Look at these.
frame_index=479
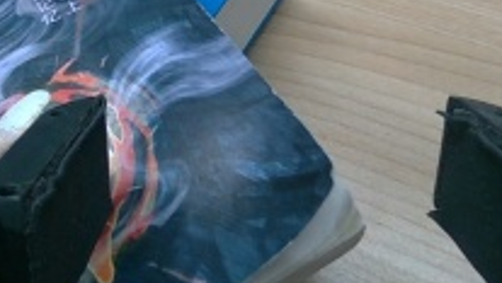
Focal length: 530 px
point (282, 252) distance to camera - 100 millimetres
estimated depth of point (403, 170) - 160 millimetres
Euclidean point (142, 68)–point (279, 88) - 69 millimetres
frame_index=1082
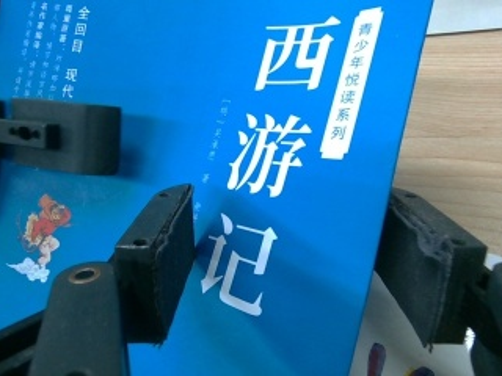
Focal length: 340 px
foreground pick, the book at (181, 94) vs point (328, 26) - point (328, 26)
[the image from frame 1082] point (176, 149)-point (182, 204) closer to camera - point (182, 204)
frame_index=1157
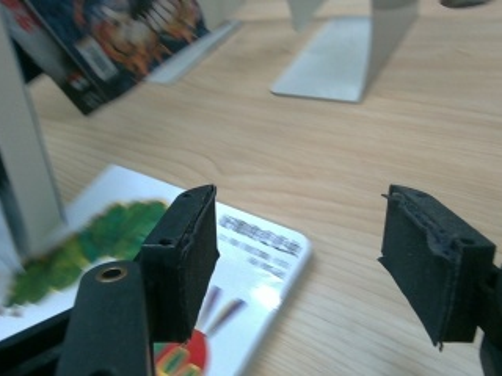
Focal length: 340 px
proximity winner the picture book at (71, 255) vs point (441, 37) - the picture book at (71, 255)
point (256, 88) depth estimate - 306 millimetres
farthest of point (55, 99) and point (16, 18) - point (55, 99)
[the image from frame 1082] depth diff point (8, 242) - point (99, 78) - 24 millimetres
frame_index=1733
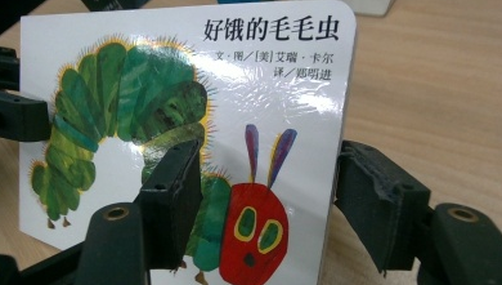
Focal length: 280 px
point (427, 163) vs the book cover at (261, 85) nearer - the book cover at (261, 85)
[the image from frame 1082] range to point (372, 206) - 80 millimetres
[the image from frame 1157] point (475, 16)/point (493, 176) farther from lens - point (475, 16)
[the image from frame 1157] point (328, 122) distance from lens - 242 millimetres
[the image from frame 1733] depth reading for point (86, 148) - 135 millimetres
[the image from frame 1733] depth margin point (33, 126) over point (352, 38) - 71 millimetres
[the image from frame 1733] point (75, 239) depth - 149 millimetres
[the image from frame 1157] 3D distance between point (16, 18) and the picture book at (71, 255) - 244 millimetres
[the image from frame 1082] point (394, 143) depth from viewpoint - 78 millimetres
